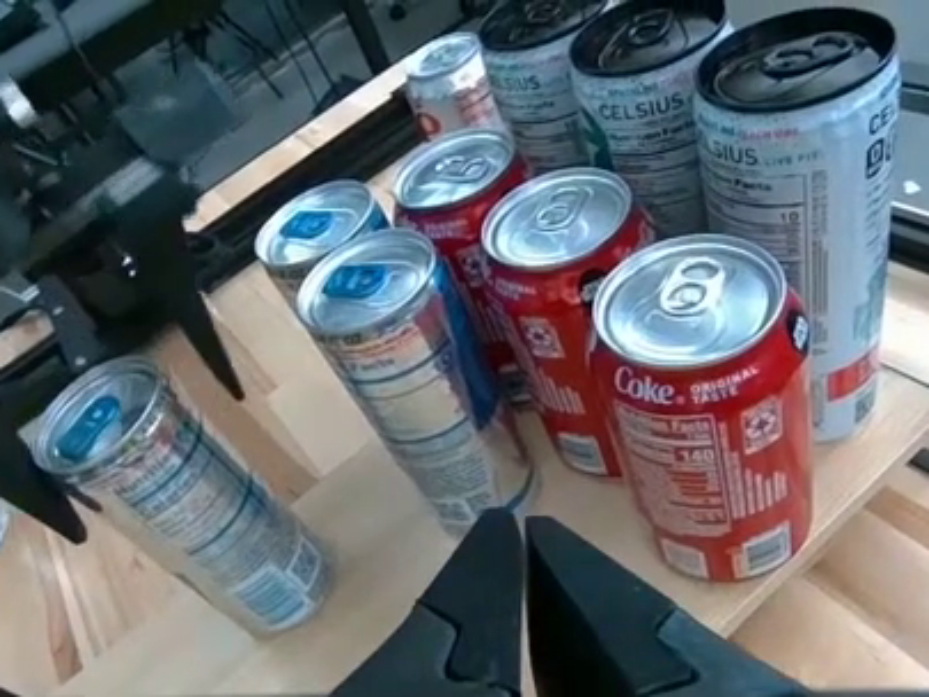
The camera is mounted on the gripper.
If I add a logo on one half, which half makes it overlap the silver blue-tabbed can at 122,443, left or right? Left
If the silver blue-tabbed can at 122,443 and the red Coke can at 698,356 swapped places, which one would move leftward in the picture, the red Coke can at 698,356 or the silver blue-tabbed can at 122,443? The red Coke can
